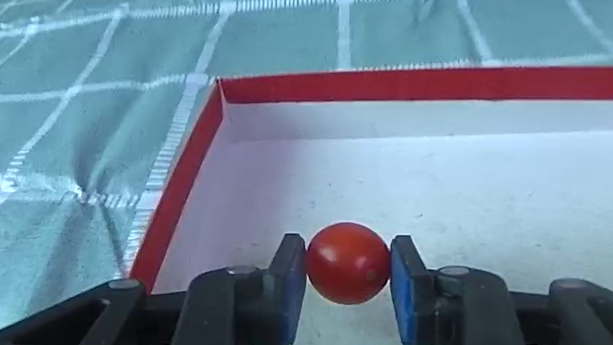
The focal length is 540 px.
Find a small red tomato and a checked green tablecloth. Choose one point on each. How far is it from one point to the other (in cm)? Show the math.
Small red tomato: pixel (347, 264), depth ~ 13.2 cm
Checked green tablecloth: pixel (5, 121), depth ~ 28.8 cm
Difference across the image ~ 22.0 cm
Depth difference = 28.8 - 13.2 = 15.6 cm
Total distance = sqrt(difference across the image**2 + depth difference**2) = sqrt(22.0**2 + 15.6**2) = 27.0 cm
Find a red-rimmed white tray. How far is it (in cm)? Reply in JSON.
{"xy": [495, 83], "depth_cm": 24.6}
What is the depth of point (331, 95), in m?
0.250
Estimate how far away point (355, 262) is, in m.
0.132
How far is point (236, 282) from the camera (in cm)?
9.7
